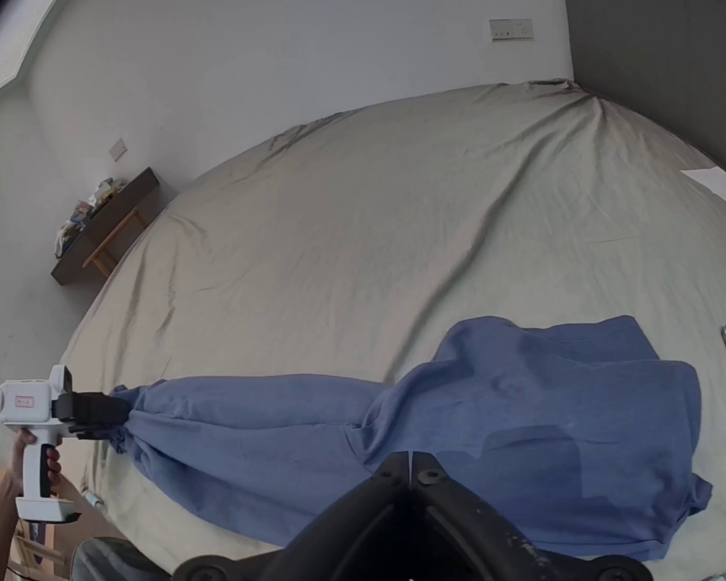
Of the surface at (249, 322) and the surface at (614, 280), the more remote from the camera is the surface at (249, 322).
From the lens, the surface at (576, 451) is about 0.13 meters away.
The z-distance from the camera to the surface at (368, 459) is 0.17 meters.
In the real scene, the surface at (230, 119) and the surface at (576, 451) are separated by 1.71 meters, point to point.
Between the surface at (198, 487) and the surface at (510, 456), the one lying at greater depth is the surface at (198, 487).
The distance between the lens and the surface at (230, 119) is 1.28 meters.
